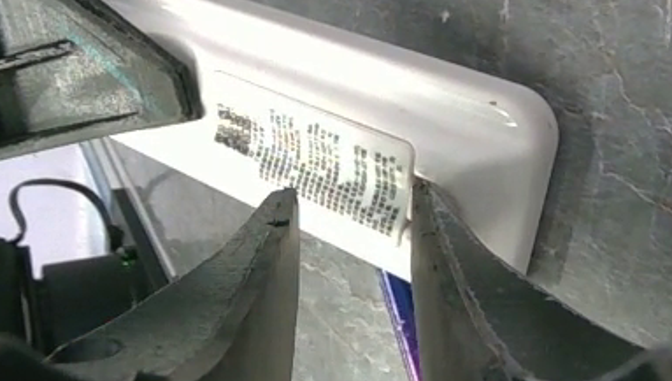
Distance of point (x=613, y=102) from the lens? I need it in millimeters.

It's about 136 mm away.

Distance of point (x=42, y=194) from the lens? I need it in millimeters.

It's about 717 mm away.

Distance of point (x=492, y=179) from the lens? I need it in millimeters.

It's about 145 mm away.

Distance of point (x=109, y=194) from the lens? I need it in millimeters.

It's about 631 mm away.

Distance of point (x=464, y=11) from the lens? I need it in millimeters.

It's about 173 mm away.

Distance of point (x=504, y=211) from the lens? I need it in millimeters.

It's about 148 mm away.

